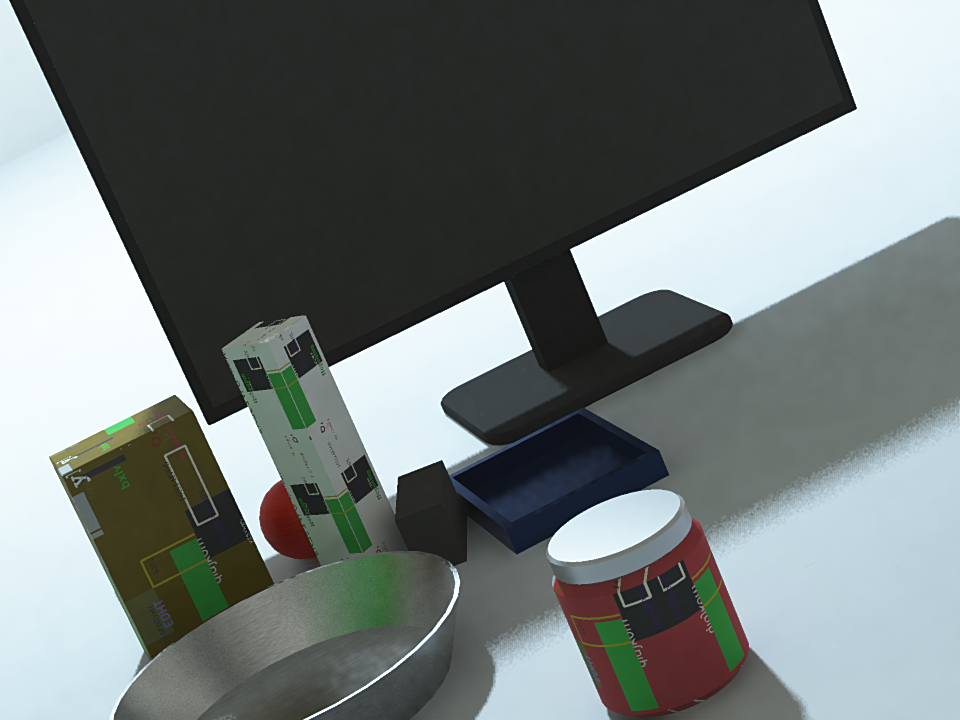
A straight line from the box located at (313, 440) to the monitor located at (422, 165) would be 0.32m long.
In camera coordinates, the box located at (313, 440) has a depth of 1.60m.
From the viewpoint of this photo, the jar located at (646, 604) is 1.27m away.
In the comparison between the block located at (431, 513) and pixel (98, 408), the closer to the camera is the block located at (431, 513).
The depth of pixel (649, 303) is 1.97m.
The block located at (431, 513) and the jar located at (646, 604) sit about 0.36m from each other.
